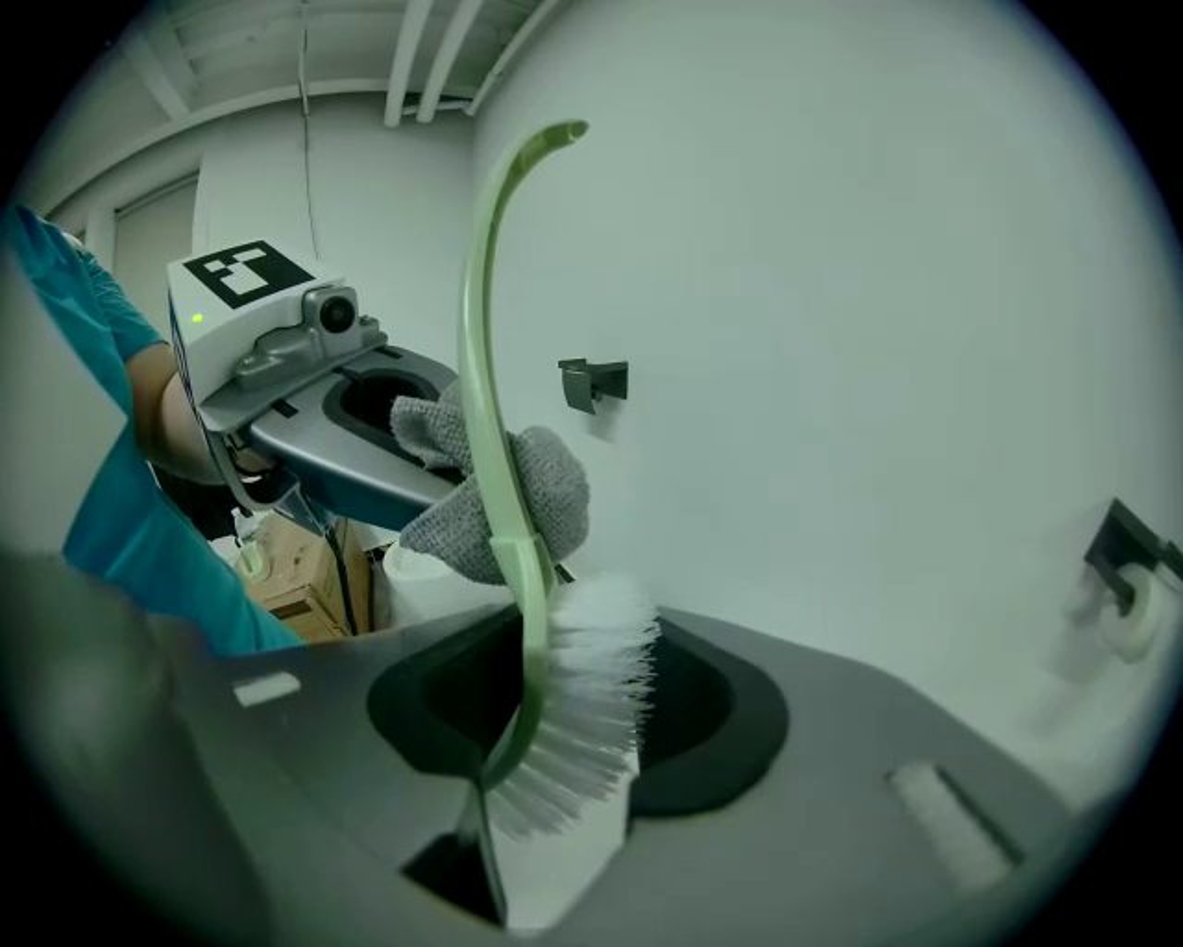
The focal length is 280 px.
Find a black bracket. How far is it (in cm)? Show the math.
Position in the image: (585, 383)
Edges: (593, 365), (593, 413)
Size in pixels = 413 - 365 = 48 px
Real size ≈ 12.1 cm
Depth = focal length × real size / size in pixels = 280 × 12.1 / 48 = 70.6 cm
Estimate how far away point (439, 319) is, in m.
1.33
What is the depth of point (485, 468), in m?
0.09
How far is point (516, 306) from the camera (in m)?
1.05
